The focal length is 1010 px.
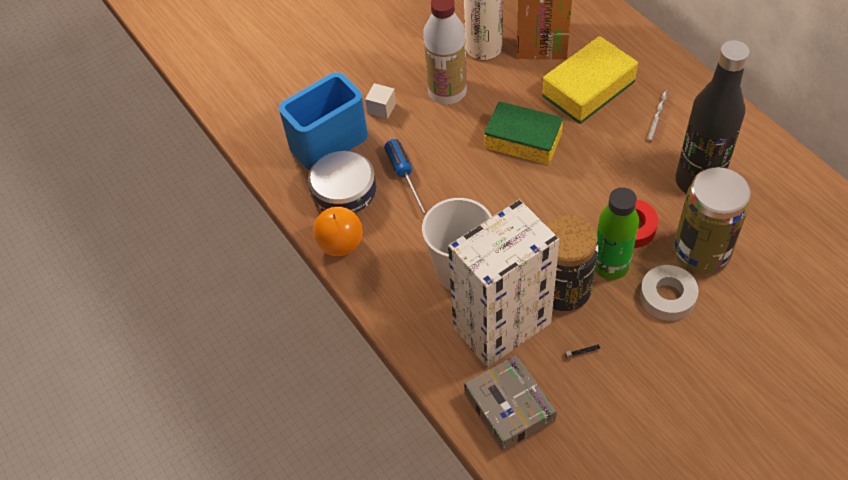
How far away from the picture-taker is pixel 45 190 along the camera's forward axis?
2.291 meters

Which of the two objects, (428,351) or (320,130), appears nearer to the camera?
(428,351)

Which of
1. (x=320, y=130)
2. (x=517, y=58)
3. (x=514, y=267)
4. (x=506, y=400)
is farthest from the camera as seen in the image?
(x=517, y=58)

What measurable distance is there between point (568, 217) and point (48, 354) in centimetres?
133.2

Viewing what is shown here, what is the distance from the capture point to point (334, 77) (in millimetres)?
1317

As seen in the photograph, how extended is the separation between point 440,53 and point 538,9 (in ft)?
0.500

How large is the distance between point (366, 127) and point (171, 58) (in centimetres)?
33.3

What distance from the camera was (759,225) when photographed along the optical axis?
4.084ft

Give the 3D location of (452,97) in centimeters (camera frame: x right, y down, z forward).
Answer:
(3.9, -19.4, 137.4)

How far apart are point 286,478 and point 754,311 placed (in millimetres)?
1014

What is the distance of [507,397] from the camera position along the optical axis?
1106mm

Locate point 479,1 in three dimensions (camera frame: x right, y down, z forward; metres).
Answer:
(0.073, -0.315, 1.331)

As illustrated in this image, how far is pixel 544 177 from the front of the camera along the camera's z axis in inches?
51.37

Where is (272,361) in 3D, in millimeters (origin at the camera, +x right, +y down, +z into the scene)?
(-303, 243, 2014)

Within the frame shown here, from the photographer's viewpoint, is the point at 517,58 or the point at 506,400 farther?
the point at 517,58

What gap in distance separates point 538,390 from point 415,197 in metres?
0.313

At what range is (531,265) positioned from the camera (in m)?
1.039

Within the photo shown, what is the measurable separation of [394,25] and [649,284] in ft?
1.840

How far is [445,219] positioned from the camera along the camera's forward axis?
46.97 inches

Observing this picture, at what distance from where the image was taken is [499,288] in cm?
102.9

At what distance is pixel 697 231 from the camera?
45.07 inches

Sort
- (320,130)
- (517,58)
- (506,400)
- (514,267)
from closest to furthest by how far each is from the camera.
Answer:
(514,267)
(506,400)
(320,130)
(517,58)

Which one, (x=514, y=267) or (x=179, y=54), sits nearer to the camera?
(x=514, y=267)
